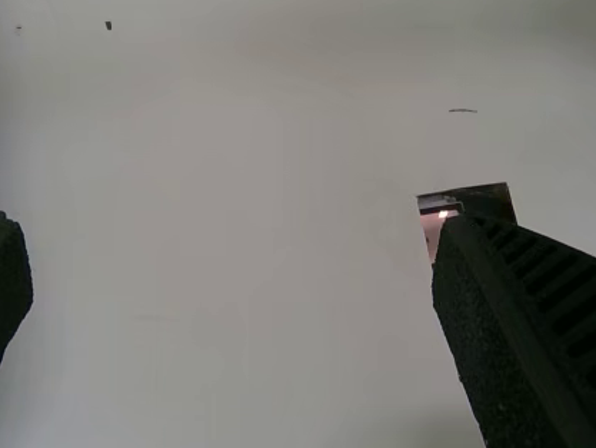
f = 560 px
- If I'm looking through this camera, how far away is the spot at x=35, y=143?
- 34.4 cm
- Could you estimate how far the spot at x=336, y=30 is from the camera?
- 39.4 cm
- So how much further back is the spot at x=425, y=171 than the spot at x=79, y=447, then?
- 6.5 cm
- What's the depth of the spot at x=186, y=309 in this frame?
- 34.9 cm
- Which one is deeper in the image, the spot at x=589, y=342 or the spot at x=225, y=82?
- The spot at x=225, y=82
- Find the real distance, not the image one, between the spot at x=35, y=143 and the spot at x=589, y=342.
- 34.2 cm
